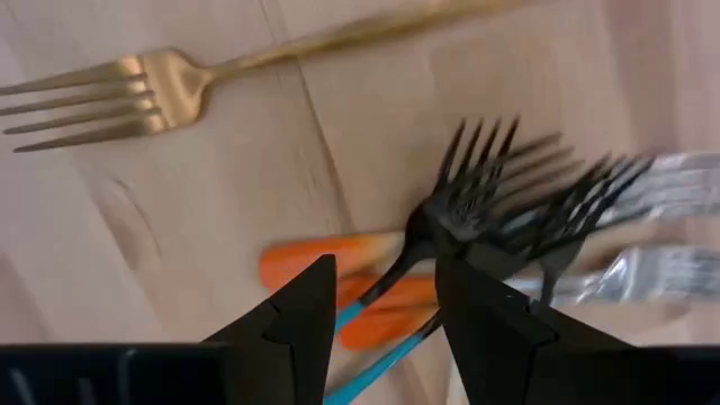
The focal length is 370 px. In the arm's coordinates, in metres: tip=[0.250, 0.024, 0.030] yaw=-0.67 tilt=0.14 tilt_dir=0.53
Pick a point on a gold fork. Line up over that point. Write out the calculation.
Gold fork: pixel (155, 83)
Going straight down, the gripper lands at: (378, 226)
Error right in the picture ≈ -0.080 m
Error up in the picture ≈ 0.055 m
Picture right, in the arm's axes = (cos(yaw), sin(yaw)) = (cos(-0.67), sin(-0.67)) = (0.784, -0.621)
Picture up, in the arm's axes = (-sin(yaw), cos(yaw)) = (0.621, 0.784)
Move = error right * picture right + error up * picture up = -0.080 * (0.784, -0.621) + 0.055 * (0.621, 0.784) = (-0.029, 0.093) m
Goal = tip + move = (0.250, 0.024) + (-0.029, 0.093) = (0.221, 0.117) m
Distance to move = sqrt((-0.029)^2 + 0.093^2) = 0.097 m
Lined up before moving (within 0.02 m)? 0.097 >= 0.02, so no
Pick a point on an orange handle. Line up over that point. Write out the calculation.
Orange handle: pixel (361, 251)
Going straight down, the gripper lands at: (378, 226)
Error right in the picture ≈ -0.006 m
Error up in the picture ≈ -0.010 m
Picture right, in the arm's axes = (cos(yaw), sin(yaw)) = (cos(-0.67), sin(-0.67)) = (0.784, -0.621)
Picture up, in the arm's axes = (-sin(yaw), cos(yaw)) = (0.621, 0.784)
Move = error right * picture right + error up * picture up = -0.006 * (0.784, -0.621) + (-0.010) * (0.621, 0.784) = (-0.011, -0.004) m
Goal = tip + move = (0.250, 0.024) + (-0.011, -0.004) = (0.239, 0.020) m
Distance to move = sqrt((-0.011)^2 + (-0.004)^2) = 0.012 m
Lined up before moving (within 0.02 m)? 0.012 < 0.02, so yes
